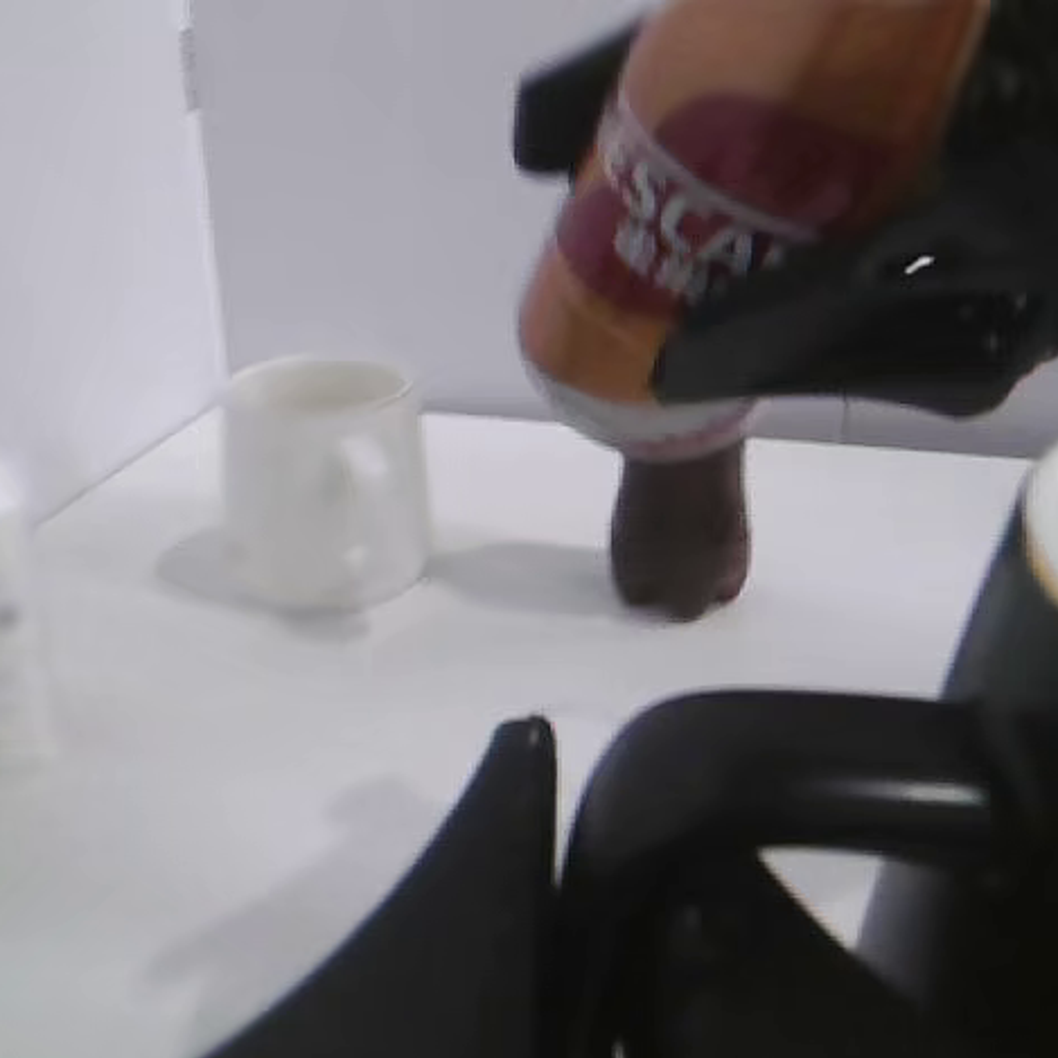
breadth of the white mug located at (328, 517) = 8 cm.
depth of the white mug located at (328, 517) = 44 cm.
